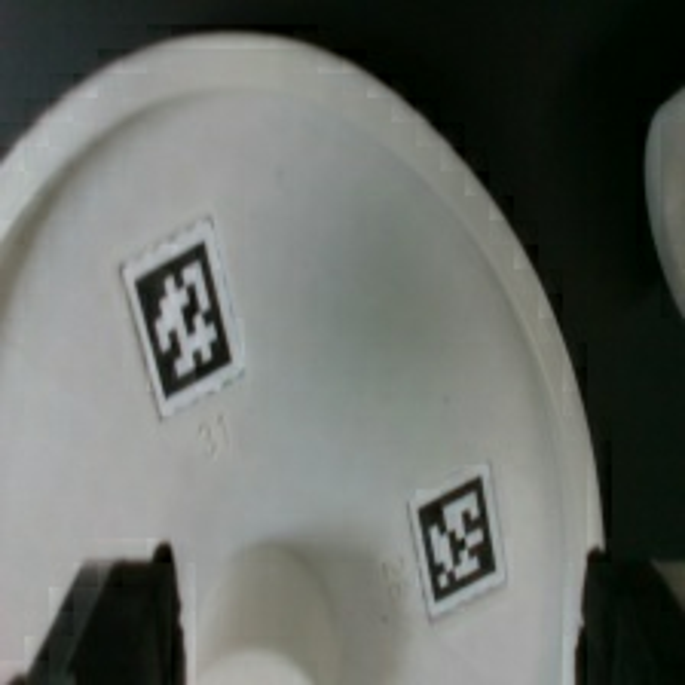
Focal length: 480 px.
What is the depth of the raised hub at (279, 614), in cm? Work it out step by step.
Physical size ≈ 3.4 cm
Opposite edges: (212, 614), (328, 614)
Size in pixels = 328 - 212 = 116 px
Distance from the camera = focal length × physical size / size in pixels = 480 × 3.4 / 116 = 14.1 cm
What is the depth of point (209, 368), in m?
0.134
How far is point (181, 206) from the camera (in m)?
0.124
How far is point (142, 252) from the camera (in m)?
0.126
